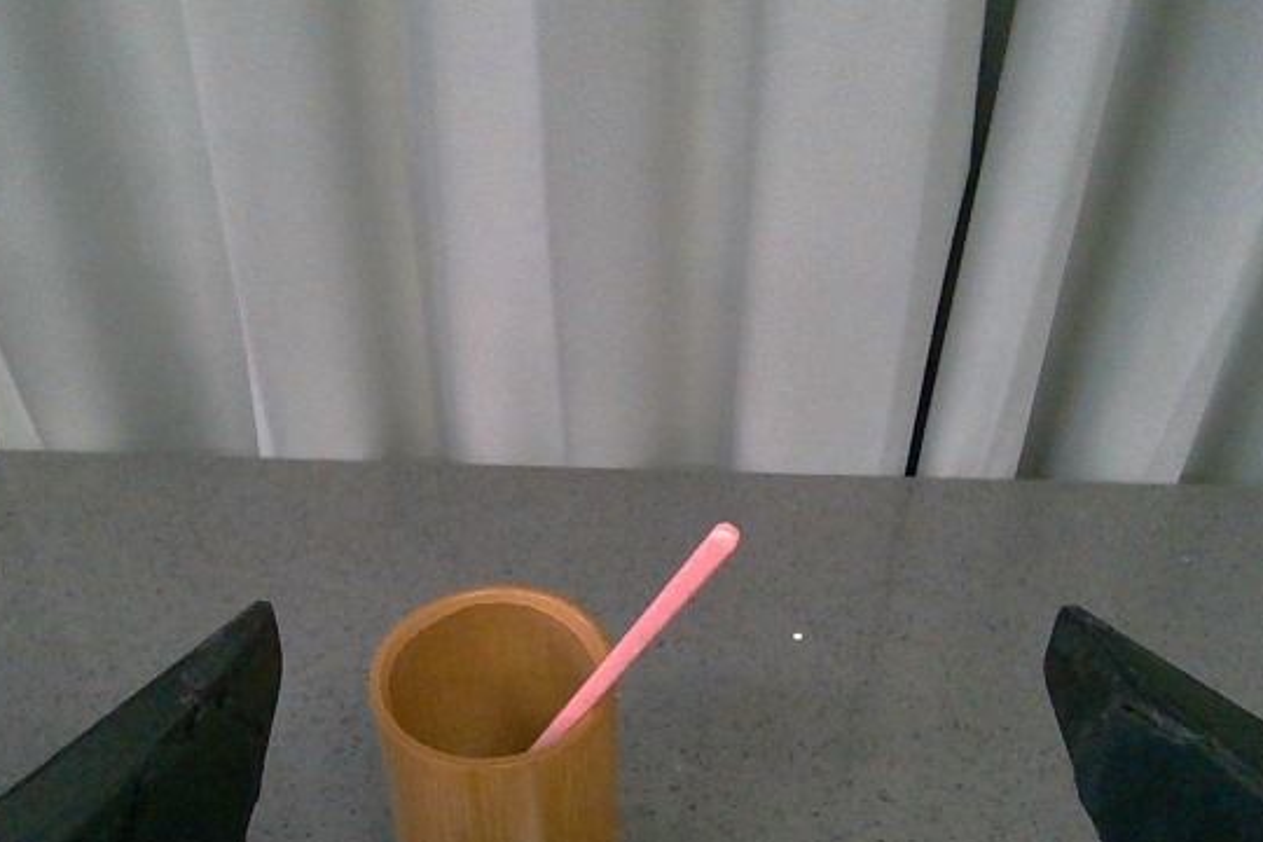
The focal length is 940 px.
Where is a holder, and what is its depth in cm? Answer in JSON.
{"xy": [494, 782], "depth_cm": 27.6}
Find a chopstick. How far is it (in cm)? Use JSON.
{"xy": [642, 630], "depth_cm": 26.1}
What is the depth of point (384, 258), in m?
0.61
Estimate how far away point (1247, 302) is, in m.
0.57
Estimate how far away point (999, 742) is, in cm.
43.6
